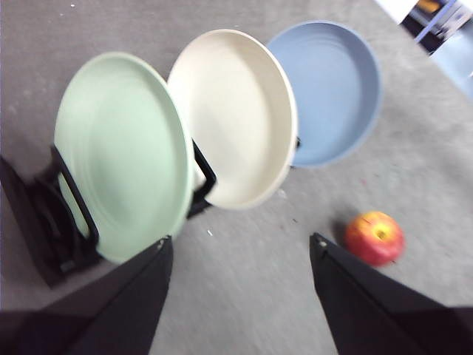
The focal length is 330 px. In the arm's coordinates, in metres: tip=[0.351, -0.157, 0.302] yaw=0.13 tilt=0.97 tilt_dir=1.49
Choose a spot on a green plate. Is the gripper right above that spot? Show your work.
Green plate: at (123, 151)
Spot straight below the gripper: (163, 350)
Gap right in the image ≈ -0.073 m
Gap up in the image ≈ 0.172 m
Image right, in the arm's axes = (cos(yaw), sin(yaw)) = (cos(0.13), sin(0.13)) = (0.992, 0.130)
Image up, in the arm's axes = (-sin(yaw), cos(yaw)) = (-0.130, 0.992)
Move = gap right * image right + gap up * image up = -0.073 * (0.992, 0.130) + 0.172 * (-0.130, 0.992) = (-0.095, 0.161) m
New position = tip + move = (0.351, -0.157) + (-0.095, 0.161) = (0.256, 0.004) m
Length of the move = sqrt((-0.095)^2 + 0.161^2) = 0.187 m
Lined up (within 0.02 m)? 0.187 >= 0.02, so no
